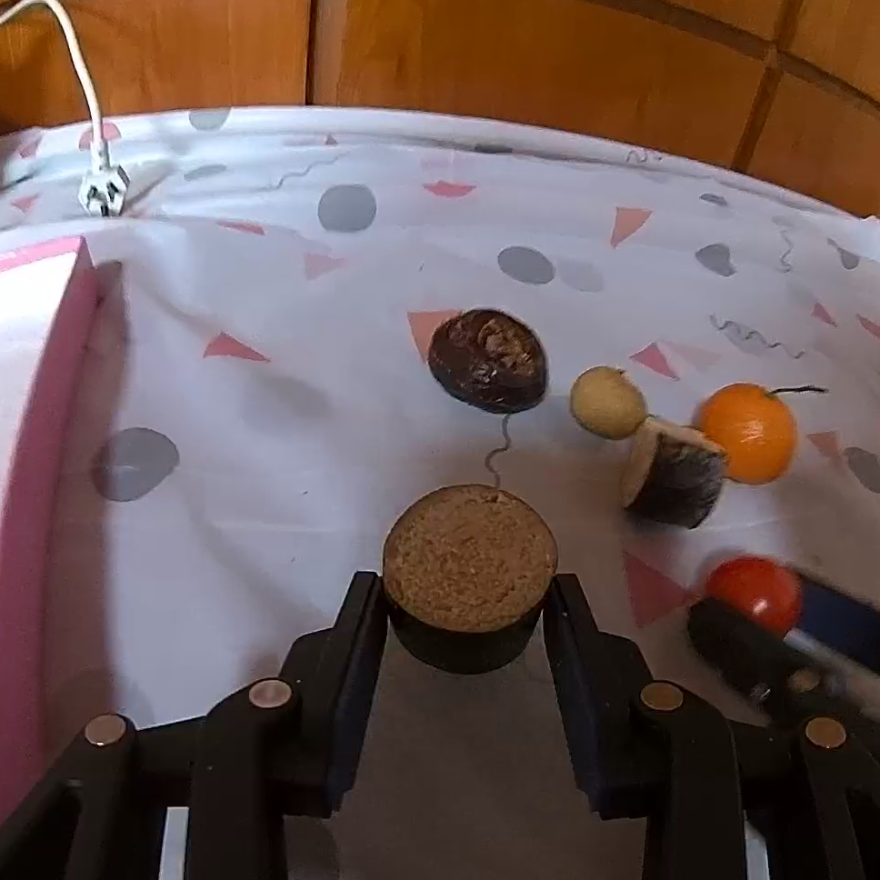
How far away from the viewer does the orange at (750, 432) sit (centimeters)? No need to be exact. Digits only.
18
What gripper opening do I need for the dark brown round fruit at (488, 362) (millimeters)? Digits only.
45
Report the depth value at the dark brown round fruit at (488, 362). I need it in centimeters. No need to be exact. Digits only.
19
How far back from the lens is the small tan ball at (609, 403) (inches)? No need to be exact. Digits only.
8
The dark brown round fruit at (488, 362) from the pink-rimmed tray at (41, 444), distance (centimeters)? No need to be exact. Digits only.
15
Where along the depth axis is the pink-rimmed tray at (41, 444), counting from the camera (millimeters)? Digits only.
129
